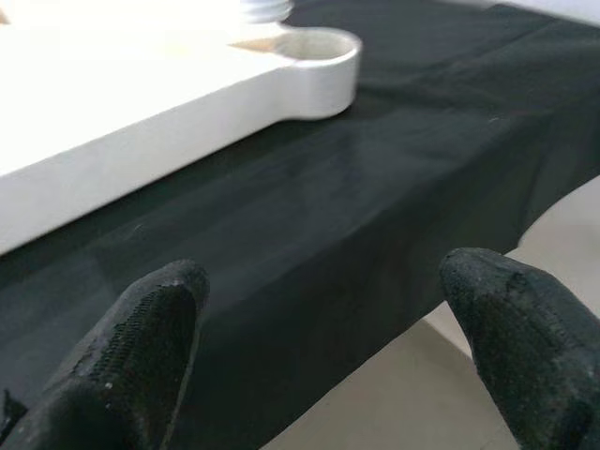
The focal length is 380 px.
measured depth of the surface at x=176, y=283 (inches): 3.2
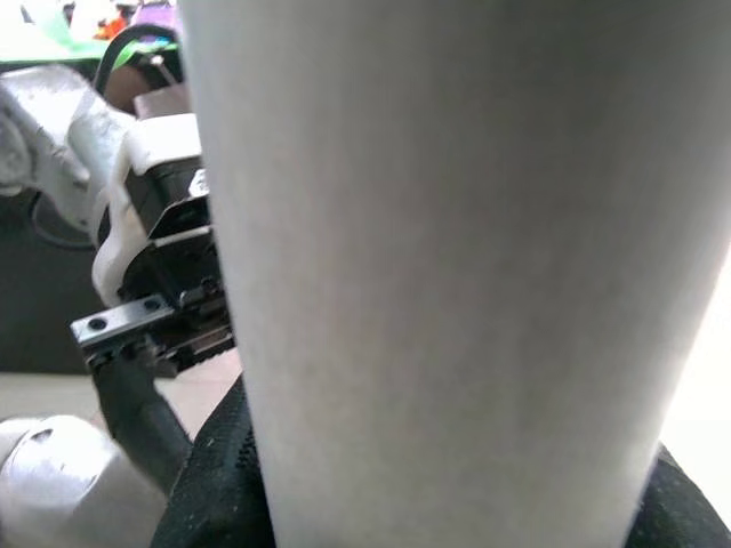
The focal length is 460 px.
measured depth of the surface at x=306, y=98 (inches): 1.6
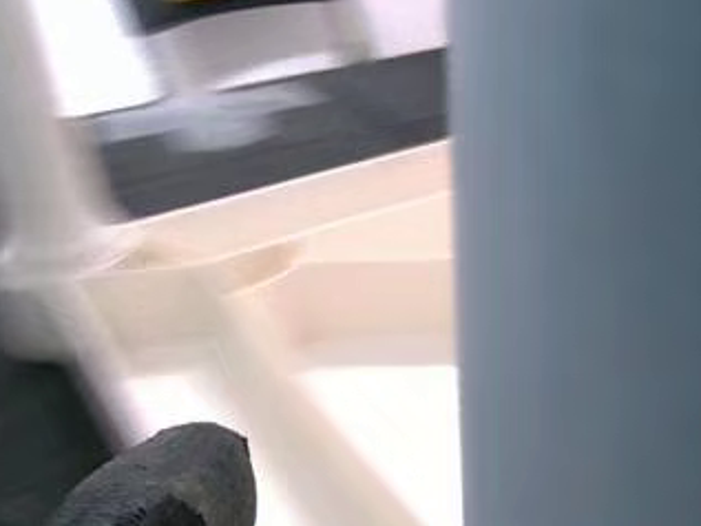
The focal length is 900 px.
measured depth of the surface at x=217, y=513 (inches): 3.4
